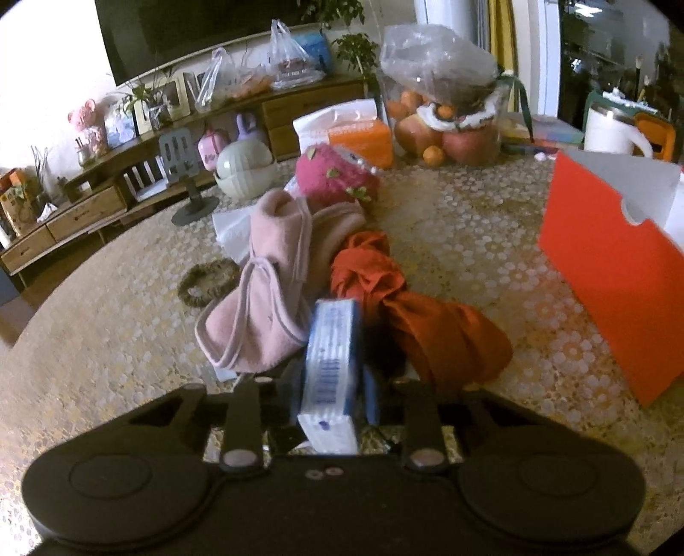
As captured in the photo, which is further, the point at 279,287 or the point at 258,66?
the point at 258,66

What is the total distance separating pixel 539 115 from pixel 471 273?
49.1 cm

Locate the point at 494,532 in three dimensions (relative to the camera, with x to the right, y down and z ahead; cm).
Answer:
(2.7, 4.1, 3.7)

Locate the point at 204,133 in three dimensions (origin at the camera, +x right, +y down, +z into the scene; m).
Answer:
(-0.702, -0.846, 1.449)

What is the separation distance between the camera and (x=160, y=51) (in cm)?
109.9

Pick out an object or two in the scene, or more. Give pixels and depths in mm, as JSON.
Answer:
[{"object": "counter", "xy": [107, 325], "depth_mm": 289}, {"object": "pink cloth", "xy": [265, 299], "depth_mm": 211}, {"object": "knotted orange cloth", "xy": [419, 317], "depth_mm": 157}, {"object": "blue-and-white pack", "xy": [331, 364], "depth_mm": 131}]

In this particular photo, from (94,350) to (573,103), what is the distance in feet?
9.058

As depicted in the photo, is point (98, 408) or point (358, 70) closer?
point (98, 408)

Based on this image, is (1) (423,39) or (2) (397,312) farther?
(1) (423,39)

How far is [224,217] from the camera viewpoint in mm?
377

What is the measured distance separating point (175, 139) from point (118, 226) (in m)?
1.570

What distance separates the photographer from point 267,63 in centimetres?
129.3

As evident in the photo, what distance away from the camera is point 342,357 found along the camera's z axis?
133mm

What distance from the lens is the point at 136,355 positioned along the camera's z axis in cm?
25.2

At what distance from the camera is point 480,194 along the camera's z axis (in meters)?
0.362

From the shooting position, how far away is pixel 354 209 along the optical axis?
0.278 meters

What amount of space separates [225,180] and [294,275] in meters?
0.253

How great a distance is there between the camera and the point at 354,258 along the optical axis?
211 mm
